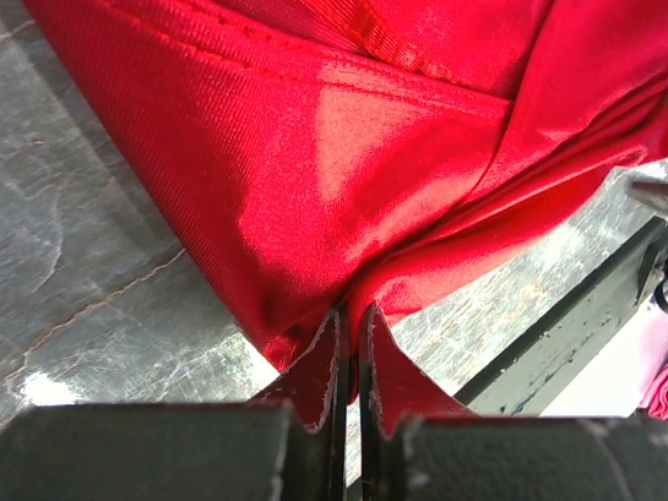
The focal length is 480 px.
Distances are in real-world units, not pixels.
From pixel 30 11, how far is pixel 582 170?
18.0 centimetres

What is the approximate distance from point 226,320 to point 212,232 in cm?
2.9

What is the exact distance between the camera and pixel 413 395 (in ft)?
0.26

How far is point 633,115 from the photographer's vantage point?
0.19 m

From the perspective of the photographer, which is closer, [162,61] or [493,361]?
[162,61]

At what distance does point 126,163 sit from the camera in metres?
0.10

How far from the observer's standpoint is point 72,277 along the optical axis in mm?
98

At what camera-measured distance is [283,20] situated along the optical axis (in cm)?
10.1

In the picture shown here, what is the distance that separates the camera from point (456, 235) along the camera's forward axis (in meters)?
0.16

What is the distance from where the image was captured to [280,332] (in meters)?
0.14

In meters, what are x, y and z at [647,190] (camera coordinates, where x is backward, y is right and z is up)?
(-0.188, 0.128, 0.025)

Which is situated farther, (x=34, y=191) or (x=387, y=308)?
(x=387, y=308)

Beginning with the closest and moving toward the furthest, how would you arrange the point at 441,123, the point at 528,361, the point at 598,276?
the point at 441,123
the point at 528,361
the point at 598,276

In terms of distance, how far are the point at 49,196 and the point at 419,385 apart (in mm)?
74

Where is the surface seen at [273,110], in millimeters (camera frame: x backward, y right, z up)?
(-108, -13, 31)

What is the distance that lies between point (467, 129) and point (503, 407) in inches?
9.05

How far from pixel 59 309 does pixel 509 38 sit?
0.466 feet

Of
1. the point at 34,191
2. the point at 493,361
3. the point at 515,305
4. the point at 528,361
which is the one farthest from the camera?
the point at 528,361

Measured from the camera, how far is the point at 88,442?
3.3cm

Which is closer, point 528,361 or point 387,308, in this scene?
point 387,308

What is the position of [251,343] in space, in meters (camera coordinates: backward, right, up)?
(-0.137, -0.023, -0.026)

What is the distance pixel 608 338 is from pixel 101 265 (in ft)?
1.44

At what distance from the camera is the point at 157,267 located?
109 mm
